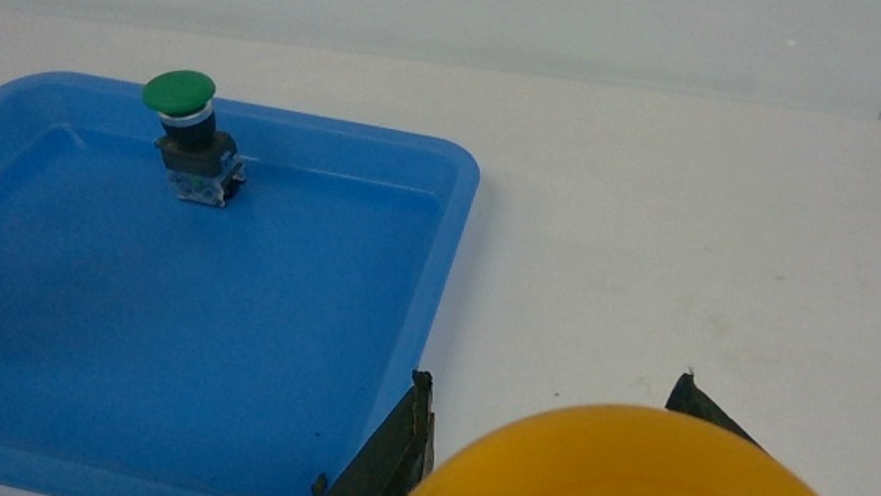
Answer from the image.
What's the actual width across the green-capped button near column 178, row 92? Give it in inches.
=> 1.5
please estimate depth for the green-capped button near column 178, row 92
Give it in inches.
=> 13.4
